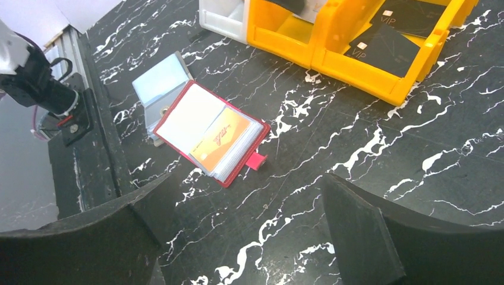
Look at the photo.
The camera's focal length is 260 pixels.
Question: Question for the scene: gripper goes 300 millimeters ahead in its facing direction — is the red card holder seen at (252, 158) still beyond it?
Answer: No.

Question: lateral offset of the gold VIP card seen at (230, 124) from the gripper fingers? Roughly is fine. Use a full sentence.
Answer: The off-center distance of the gold VIP card seen at (230, 124) from the gripper centerline is 3 centimeters left.

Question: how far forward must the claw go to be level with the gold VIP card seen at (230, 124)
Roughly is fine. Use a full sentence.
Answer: The approach depth from the fingertips to the gold VIP card seen at (230, 124) is about 17 centimeters.

